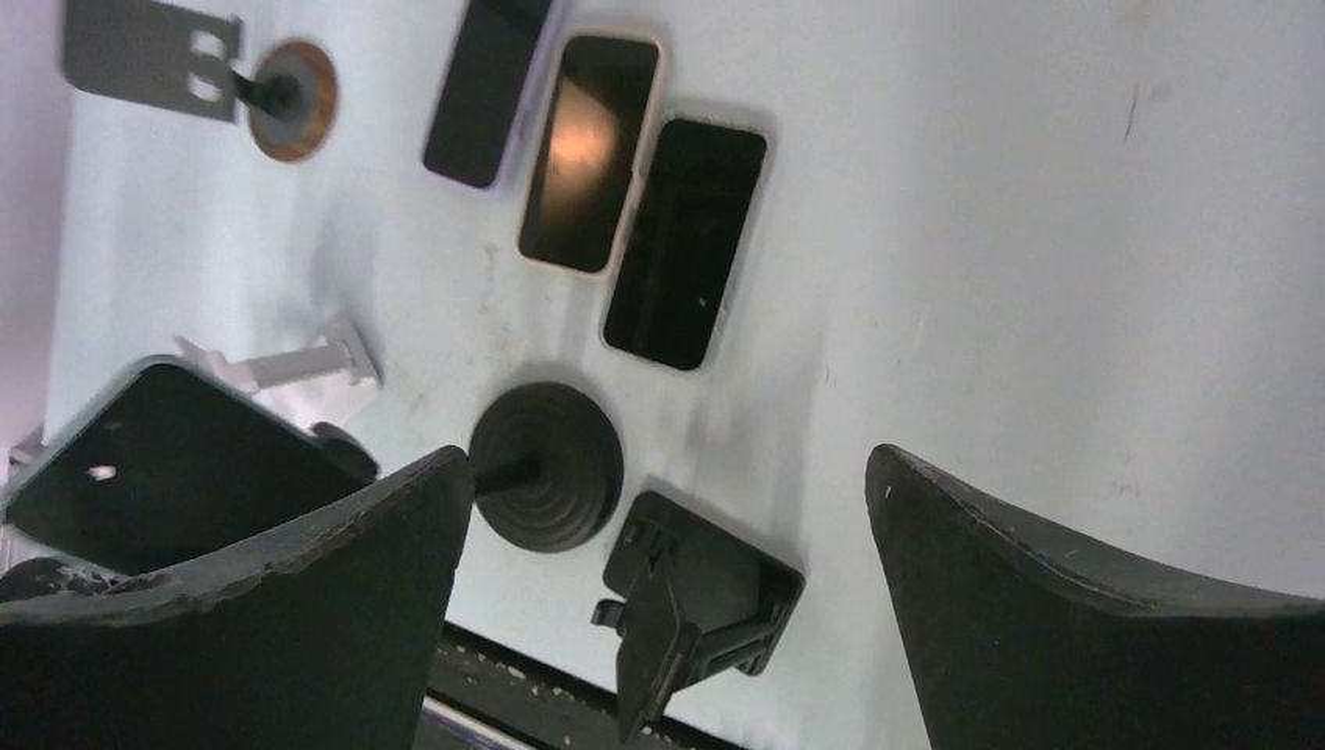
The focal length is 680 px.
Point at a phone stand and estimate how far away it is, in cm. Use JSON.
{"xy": [710, 592], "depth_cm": 39.9}
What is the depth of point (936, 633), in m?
0.108
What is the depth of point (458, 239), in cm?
47.2
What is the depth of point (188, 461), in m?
0.228
